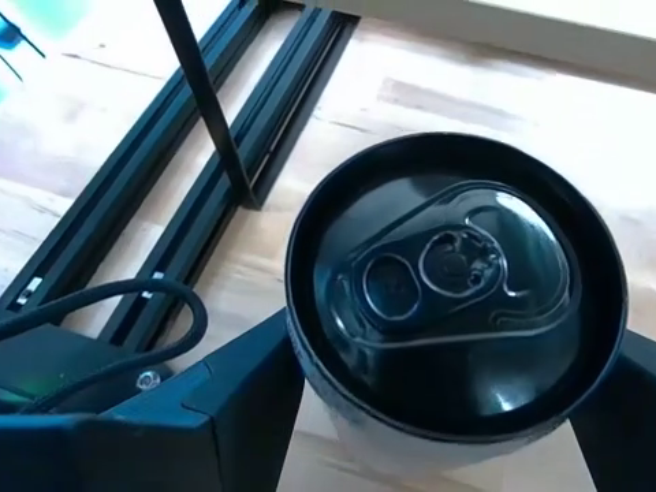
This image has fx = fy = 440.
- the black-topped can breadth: 6.1 centimeters
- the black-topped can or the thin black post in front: the black-topped can
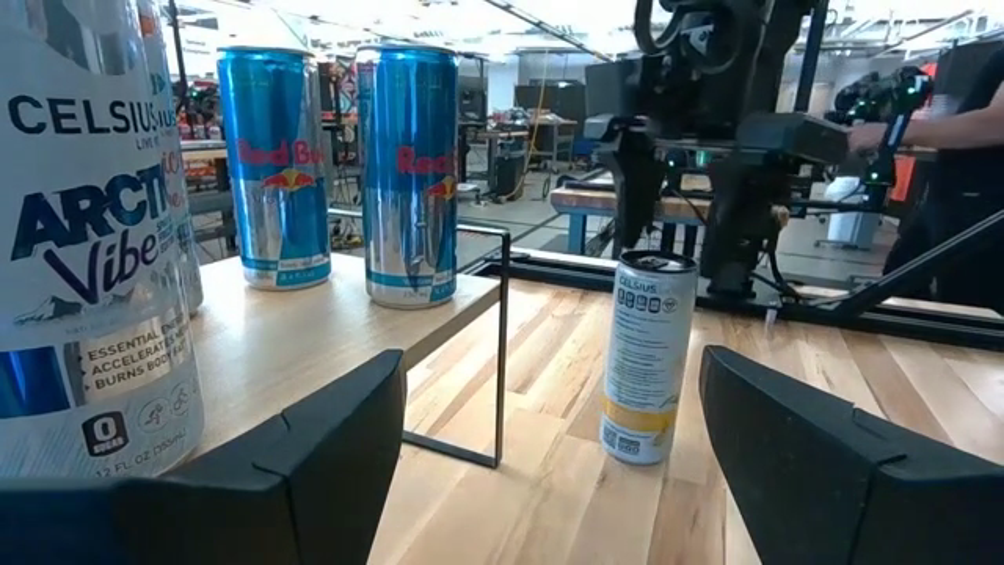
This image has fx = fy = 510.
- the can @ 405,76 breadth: 5.0 centimeters
